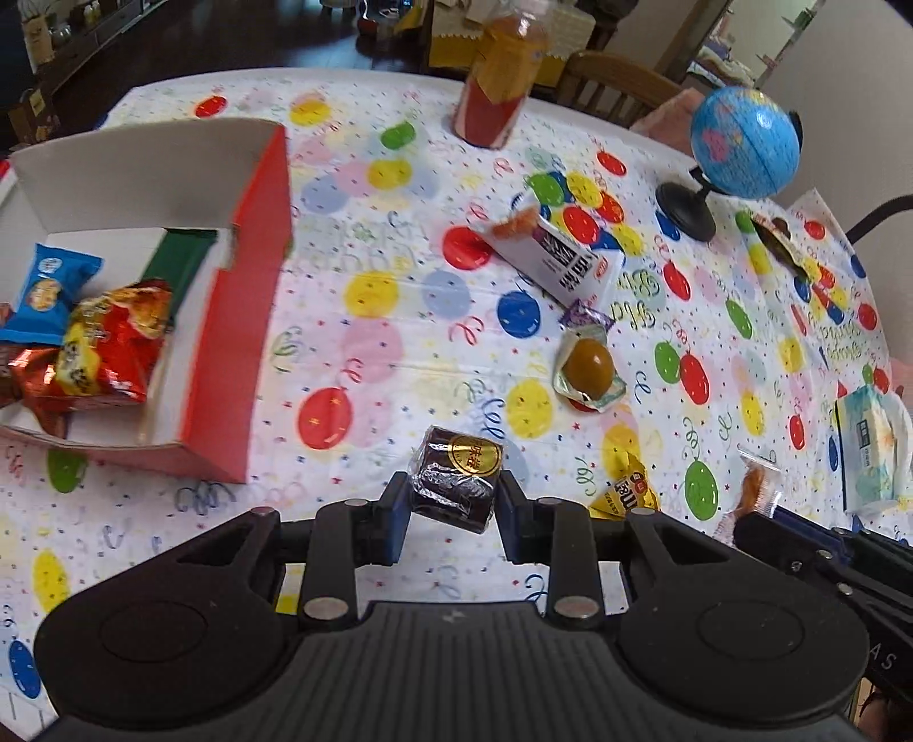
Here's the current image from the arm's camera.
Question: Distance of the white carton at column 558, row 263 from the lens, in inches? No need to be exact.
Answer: 13in

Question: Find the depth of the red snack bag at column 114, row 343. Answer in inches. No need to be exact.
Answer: 7in

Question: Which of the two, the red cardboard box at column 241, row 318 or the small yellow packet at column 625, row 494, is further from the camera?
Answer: the small yellow packet

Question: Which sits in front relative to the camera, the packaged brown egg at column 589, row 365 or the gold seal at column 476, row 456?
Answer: the gold seal

